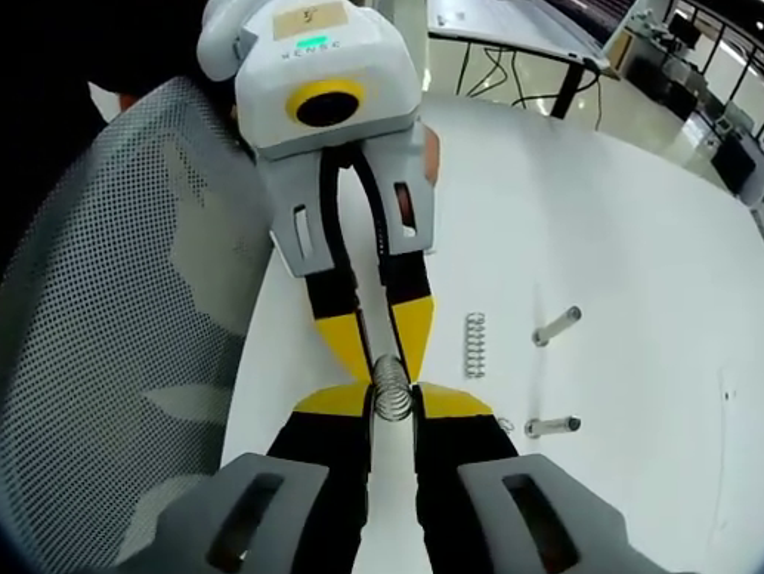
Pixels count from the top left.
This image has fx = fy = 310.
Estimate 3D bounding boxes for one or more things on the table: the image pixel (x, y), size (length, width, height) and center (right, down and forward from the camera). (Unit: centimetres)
1. metal cylindrical pin: [535, 428]; [1.7, 1.1, 5.8]; [11.7, 10.5, 18.7] cm
2. metal cylindrical pin: [543, 335]; [1.5, 1.1, 5.8]; [13.7, 3.7, 22.2] cm

